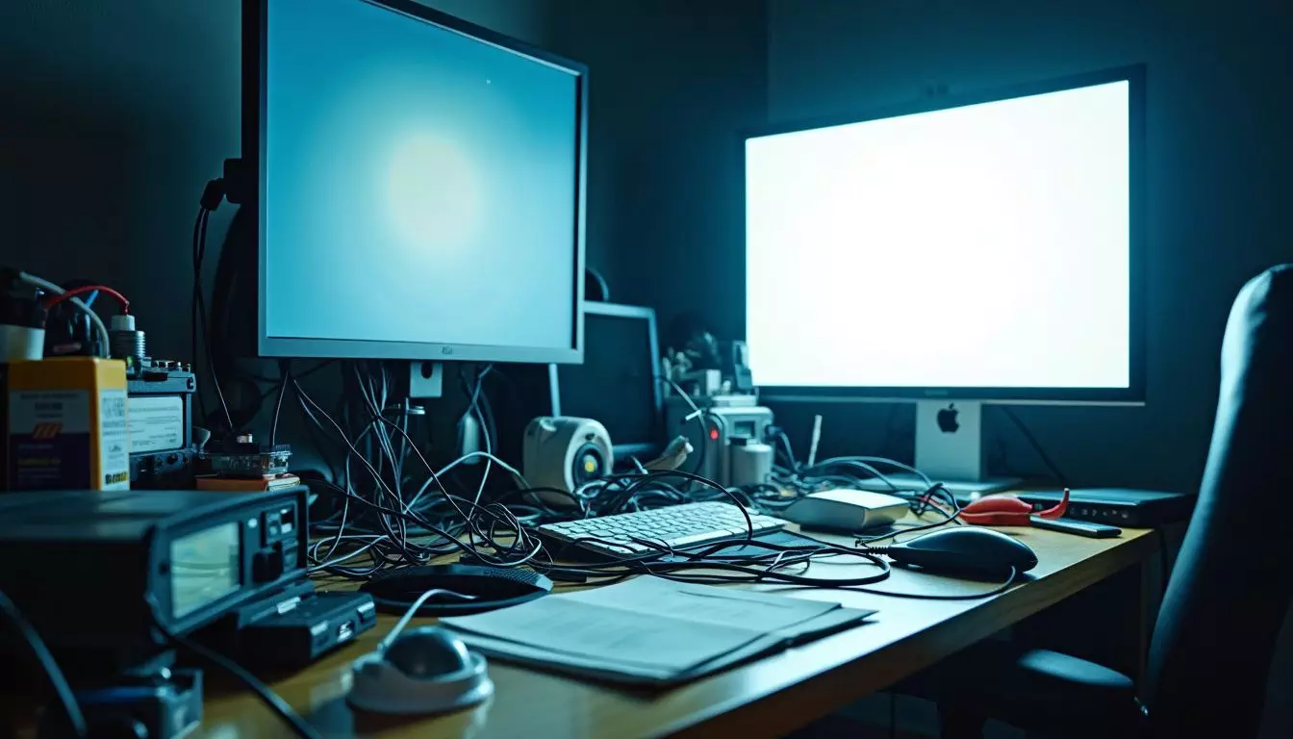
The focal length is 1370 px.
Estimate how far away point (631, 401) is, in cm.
174.3
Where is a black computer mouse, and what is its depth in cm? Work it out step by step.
Position in the image: (965, 552)
Endpoints: (884, 550), (1036, 555)
Size in the image = √((1036 - 884)² + (555 - 550)²) = 152 px
Physical size ≈ 12.4 cm
Depth = focal length · physical size / size in the image = 1370 · 12.4 / 152 = 111.8 cm
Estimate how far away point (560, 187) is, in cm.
150.1
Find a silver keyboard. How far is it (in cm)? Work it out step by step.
Position in the image: (661, 527)
Endpoints: (540, 529), (785, 522)
Size in the image = √((785 - 540)² + (529 - 522)²) = 245 px
Physical size ≈ 22.1 cm
Depth = focal length · physical size / size in the image = 1370 · 22.1 / 245 = 123.6 cm
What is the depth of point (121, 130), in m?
1.277
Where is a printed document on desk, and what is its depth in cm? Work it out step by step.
Position in the image: (650, 628)
Endpoints: (445, 624), (872, 612)
Size in the image = √((872 - 445)² + (624 - 612)²) = 427 px
Physical size ≈ 28.4 cm
Depth = focal length · physical size / size in the image = 1370 · 28.4 / 427 = 91.1 cm
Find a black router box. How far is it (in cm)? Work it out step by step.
Position in the image: (1117, 505)
Endpoints: (1019, 497), (1192, 510)
Size in the image = √((1192 - 1019)² + (510 - 497)²) = 173 px
Physical size ≈ 18.1 cm
Depth = focal length · physical size / size in the image = 1370 · 18.1 / 173 = 143.3 cm
